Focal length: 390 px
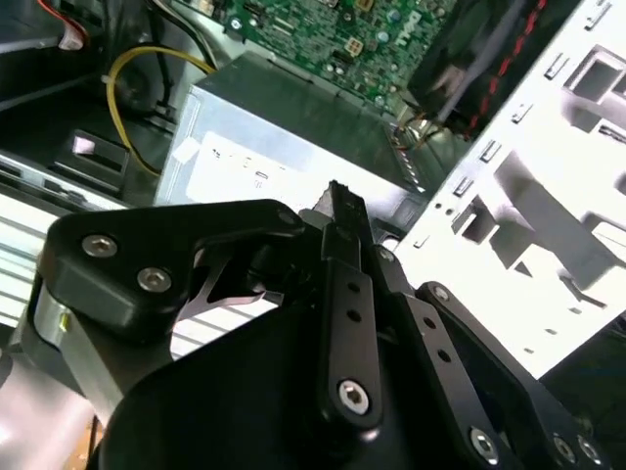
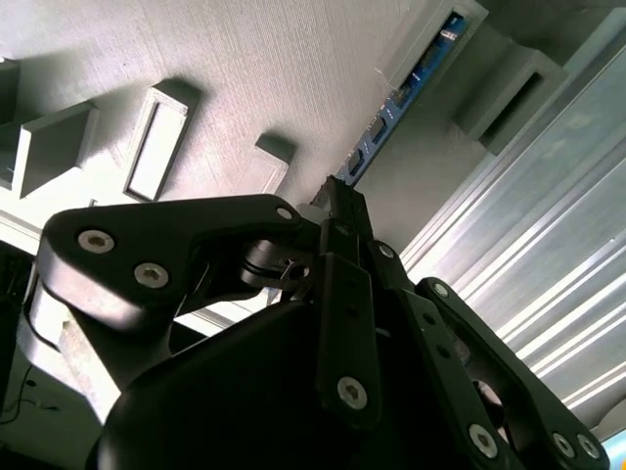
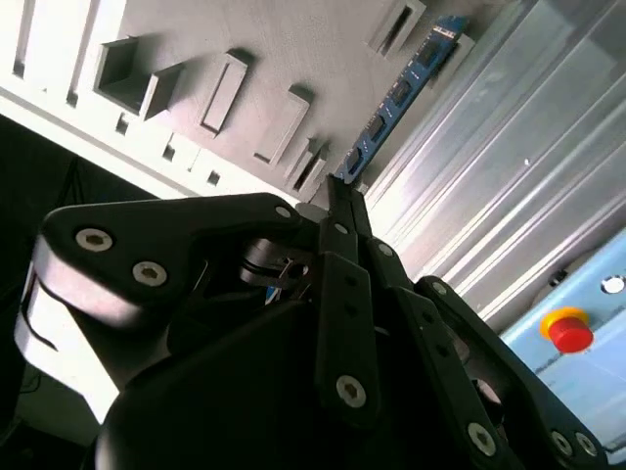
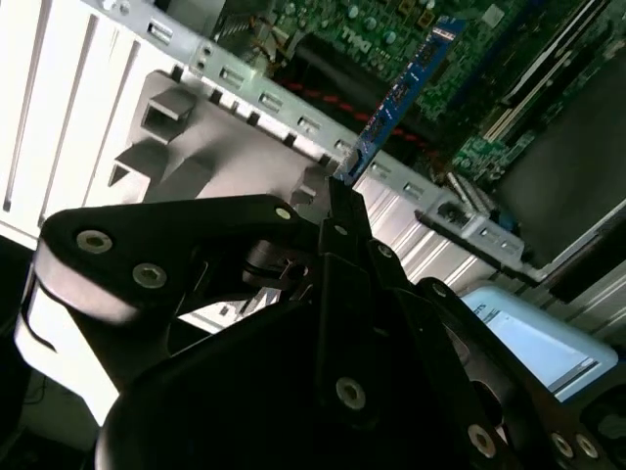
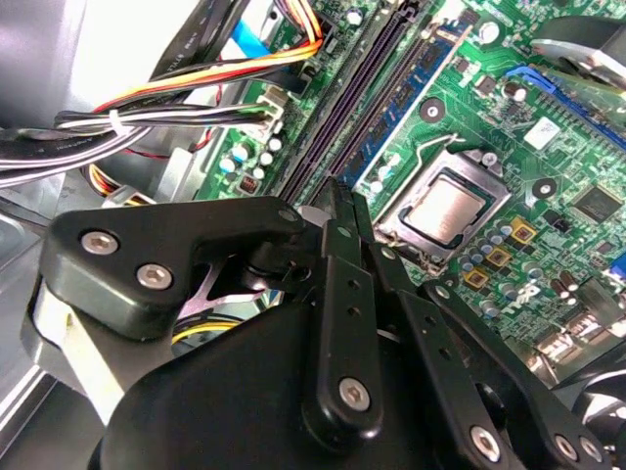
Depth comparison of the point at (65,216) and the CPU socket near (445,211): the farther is the CPU socket near (445,211).
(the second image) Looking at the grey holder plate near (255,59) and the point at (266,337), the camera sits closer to the point at (266,337).
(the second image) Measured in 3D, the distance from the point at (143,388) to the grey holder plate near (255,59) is 13.7 cm.
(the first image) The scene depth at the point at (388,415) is 7.4 cm.
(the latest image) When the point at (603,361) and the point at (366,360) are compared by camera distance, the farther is the point at (603,361).
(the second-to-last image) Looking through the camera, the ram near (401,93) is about 16.9 cm away.
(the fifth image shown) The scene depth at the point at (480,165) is 19.4 cm.
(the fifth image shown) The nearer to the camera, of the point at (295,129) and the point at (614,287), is the point at (295,129).
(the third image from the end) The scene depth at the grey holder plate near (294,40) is 25.4 cm.
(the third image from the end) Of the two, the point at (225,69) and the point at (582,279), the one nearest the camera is the point at (225,69).
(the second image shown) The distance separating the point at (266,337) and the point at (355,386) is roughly 2.0 cm.
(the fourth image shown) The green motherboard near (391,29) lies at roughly 31.0 cm from the camera.
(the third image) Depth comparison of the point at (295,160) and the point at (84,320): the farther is the point at (295,160).
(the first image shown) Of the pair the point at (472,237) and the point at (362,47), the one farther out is the point at (472,237).
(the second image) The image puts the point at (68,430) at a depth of 171.1 cm.
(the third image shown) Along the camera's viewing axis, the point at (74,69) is 28.1 cm out.
